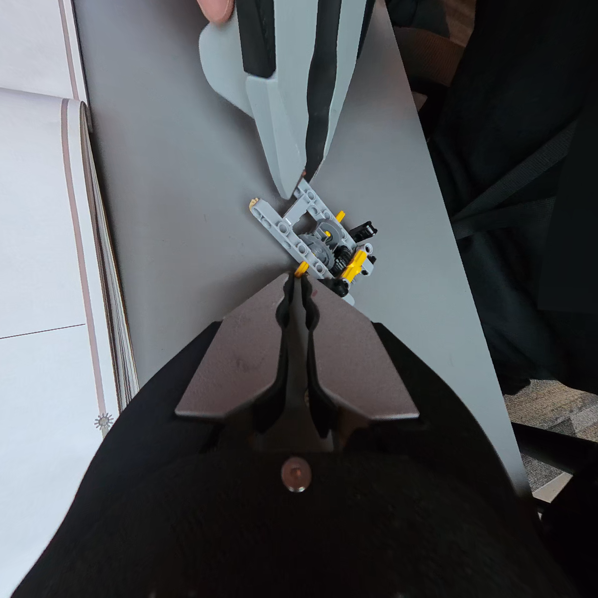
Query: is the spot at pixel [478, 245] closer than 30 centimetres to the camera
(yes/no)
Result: Yes.
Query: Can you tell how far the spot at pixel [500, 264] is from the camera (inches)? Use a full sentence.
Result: In camera coordinates, the spot at pixel [500, 264] has a depth of 9.1 inches.
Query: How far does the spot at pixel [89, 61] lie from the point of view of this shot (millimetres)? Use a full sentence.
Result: In this image, the depth of the spot at pixel [89, 61] is roughly 147 millimetres.
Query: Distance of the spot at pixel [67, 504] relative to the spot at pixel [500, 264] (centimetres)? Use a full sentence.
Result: The direct distance between the spot at pixel [500, 264] and the spot at pixel [67, 504] works out to 32.5 centimetres.
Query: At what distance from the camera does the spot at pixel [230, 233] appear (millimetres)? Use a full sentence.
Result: The depth of the spot at pixel [230, 233] is 153 millimetres.
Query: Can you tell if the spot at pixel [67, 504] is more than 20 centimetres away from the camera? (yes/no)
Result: No.
